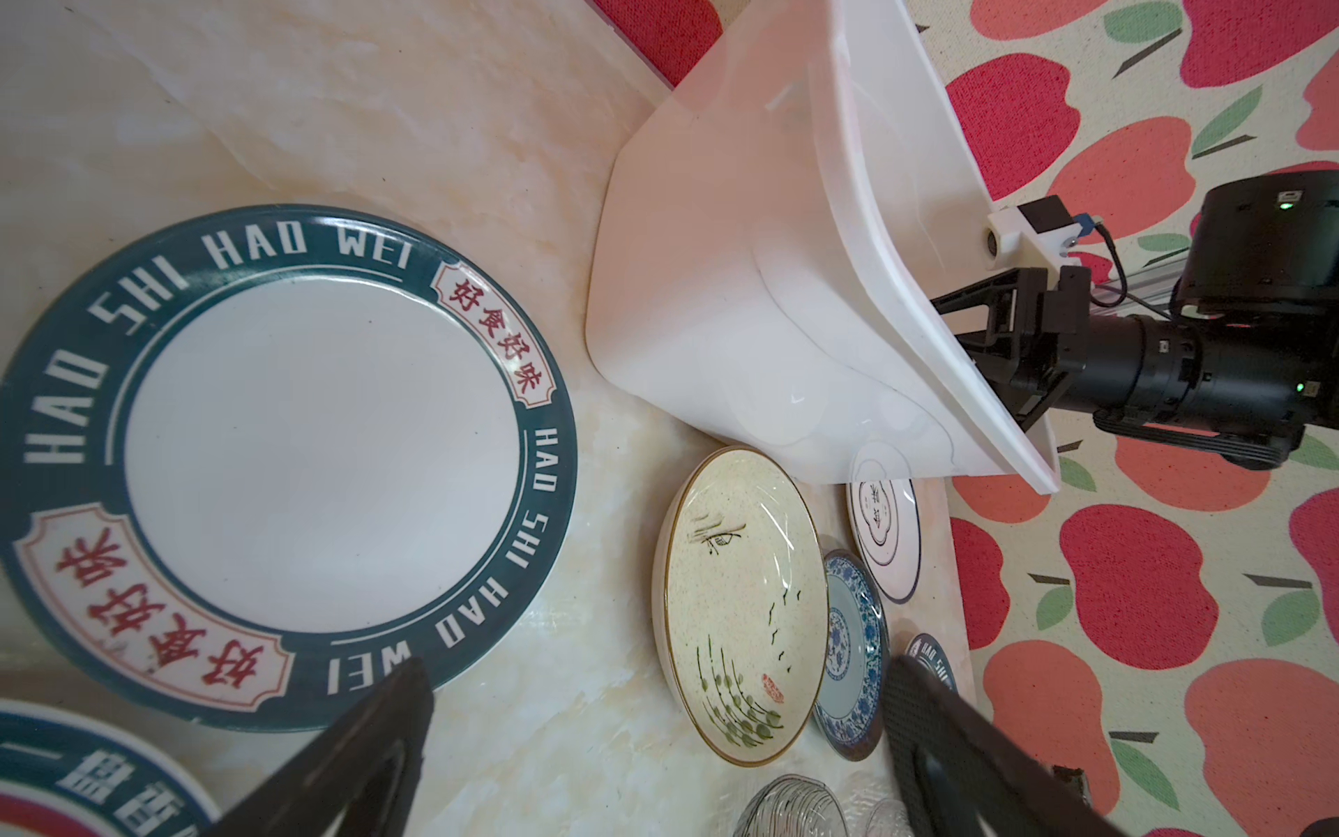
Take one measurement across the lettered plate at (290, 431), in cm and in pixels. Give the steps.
True size ≈ 17.0 cm
Edges: (288, 206), (288, 729)
Size in the image = 729 - 206 = 523 px
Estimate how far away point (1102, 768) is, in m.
0.578
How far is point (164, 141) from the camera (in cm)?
17.0
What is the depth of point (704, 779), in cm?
28.1
